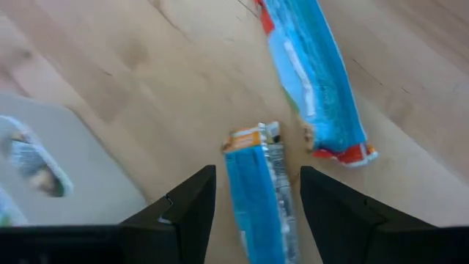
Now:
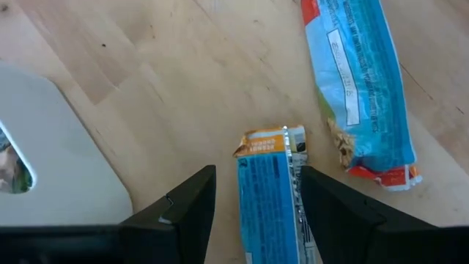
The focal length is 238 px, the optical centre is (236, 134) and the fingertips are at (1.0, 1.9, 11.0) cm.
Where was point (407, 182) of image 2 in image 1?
[364, 159]
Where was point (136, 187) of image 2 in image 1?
[145, 186]
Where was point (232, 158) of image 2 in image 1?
[221, 154]
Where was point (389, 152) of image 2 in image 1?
[342, 135]
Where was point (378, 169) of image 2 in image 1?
[337, 150]
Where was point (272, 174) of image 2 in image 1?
[253, 164]
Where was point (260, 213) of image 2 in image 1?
[248, 197]
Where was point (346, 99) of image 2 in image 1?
[305, 95]
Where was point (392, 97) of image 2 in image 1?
[338, 89]
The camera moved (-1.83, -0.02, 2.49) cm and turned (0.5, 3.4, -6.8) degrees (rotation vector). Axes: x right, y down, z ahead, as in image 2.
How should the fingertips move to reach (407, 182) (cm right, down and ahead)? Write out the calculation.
Same point in image 1: (364, 159)
Lens distortion: small
Corrected for the turn = (364, 159) rotated by (-0.5, -3.4, 6.8) degrees = (343, 174)
Disparity in x = 343 - 407 = -64 px
Pixels from centre = 343 - 236 = 107 px
Depth = (focal length · move right - pixels from centre · move ahead) / disparity = (238 · (-1.83) - 107 · 2.49) / (-64) = (-435.54 - 266.43) / (-64) = -701.97 / (-64) = 11.0 cm
Right of the camera = (x - centre x) · depth / focal length = (407 - 236) · 11.0 / 238 = 7.9 cm
Down from the camera = (y - centre y) · depth / focal length = (182 - 134) · 11.0 / 238 = 2.2 cm
From the fingertips = (right, down, depth) - fingertips = (7.9, 2.2, 11.0) - (1.0, 1.9, 11.0) = (6.9, 0.3, 0.0) cm
If I closed now, would that point be between the fingertips? no
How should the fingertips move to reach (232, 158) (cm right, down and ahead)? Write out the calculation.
Same point in image 1: (221, 154)
Lens distortion: small
Corrected for the turn = (221, 154) rotated by (-0.5, -3.4, 6.8) degrees = (204, 153)
Disparity in x = 204 - 232 = -28 px
Pixels from centre = 204 - 236 = -32 px
Depth = (focal length · move right - pixels from centre · move ahead) / disparity = (238 · (-1.83) - (-32) · 2.49) / (-28) = (-435.54 - (-79.68)) / (-28) = -355.86 / (-28) = 12.7 cm
Right of the camera = (x - centre x) · depth / focal length = (232 - 236) · 12.7 / 238 = -0.2 cm
Down from the camera = (y - centre y) · depth / focal length = (158 - 134) · 12.7 / 238 = 1.3 cm
From the fingertips = (right, down, depth) - fingertips = (-0.2, 1.3, 12.7) - (1.0, 1.9, 11.0) = (-1.2, -0.6, 1.7) cm
If I closed now, would that point be between the fingertips? no
